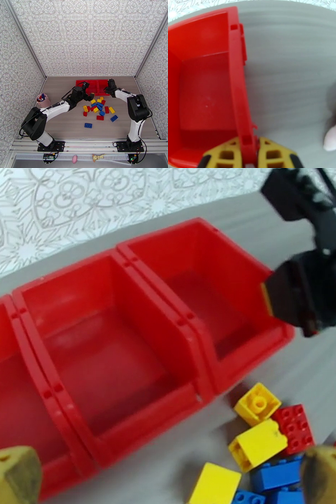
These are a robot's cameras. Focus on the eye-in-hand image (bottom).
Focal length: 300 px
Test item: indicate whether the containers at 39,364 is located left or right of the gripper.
left
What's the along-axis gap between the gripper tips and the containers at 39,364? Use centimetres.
12.6 cm
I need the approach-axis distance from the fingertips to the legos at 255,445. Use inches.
4.0 in
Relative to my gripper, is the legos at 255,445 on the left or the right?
right
